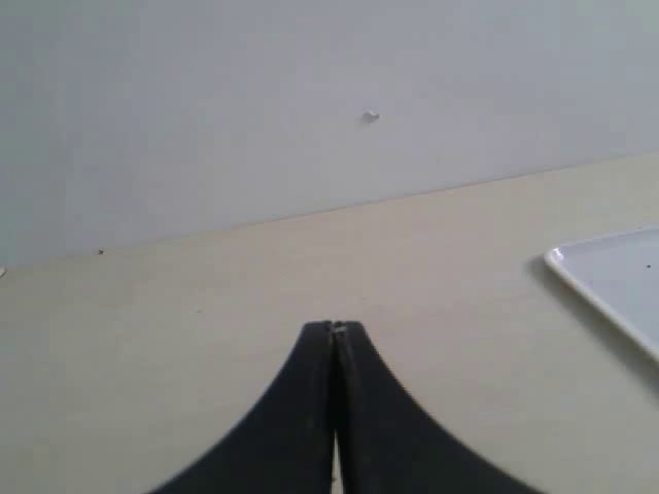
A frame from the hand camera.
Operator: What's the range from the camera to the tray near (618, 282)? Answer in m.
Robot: 0.474 m.
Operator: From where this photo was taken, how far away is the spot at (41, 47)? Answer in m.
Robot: 0.577 m.
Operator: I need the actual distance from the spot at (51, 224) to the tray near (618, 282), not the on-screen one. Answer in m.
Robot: 0.668 m.
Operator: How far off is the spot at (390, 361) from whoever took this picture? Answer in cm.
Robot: 42.3 cm.
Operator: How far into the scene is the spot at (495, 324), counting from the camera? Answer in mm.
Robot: 447 mm.
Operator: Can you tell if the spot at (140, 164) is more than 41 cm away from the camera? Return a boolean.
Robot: True
